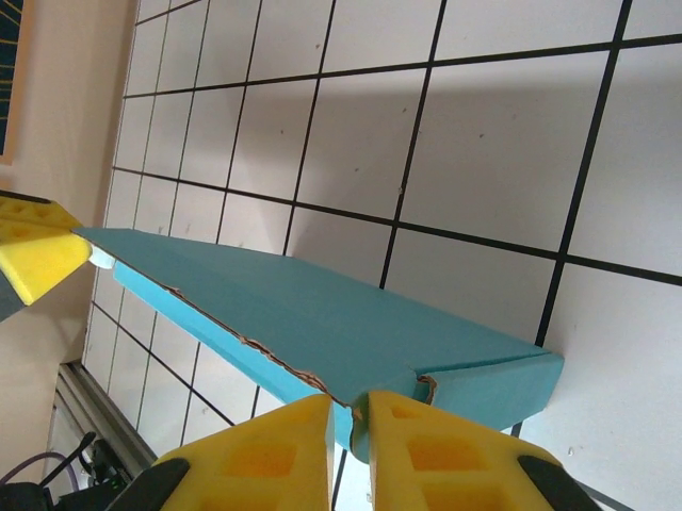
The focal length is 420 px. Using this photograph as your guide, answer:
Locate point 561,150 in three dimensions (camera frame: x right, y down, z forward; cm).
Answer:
(10.8, -5.4, 20.4)

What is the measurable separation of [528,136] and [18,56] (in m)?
0.689

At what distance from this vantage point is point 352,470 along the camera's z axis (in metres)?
0.277

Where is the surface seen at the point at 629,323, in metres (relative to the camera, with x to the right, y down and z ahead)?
(0.126, 0.028, 0.182)

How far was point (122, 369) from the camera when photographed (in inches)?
21.11

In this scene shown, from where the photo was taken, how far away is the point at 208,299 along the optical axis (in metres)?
0.148

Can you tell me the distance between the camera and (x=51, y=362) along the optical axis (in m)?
0.695

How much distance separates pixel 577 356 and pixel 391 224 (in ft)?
0.418

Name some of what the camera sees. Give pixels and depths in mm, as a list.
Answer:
- paper box (321, 308): 160 mm

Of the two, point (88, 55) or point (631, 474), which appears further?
point (88, 55)

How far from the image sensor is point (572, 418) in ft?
0.634

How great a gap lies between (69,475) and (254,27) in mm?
639

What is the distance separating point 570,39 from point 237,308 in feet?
0.667

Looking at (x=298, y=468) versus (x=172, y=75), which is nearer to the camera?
(x=298, y=468)

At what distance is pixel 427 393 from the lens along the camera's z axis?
11.4 cm

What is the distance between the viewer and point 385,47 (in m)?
0.282

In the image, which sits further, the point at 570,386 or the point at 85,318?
the point at 85,318

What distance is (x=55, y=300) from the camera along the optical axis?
26.58 inches
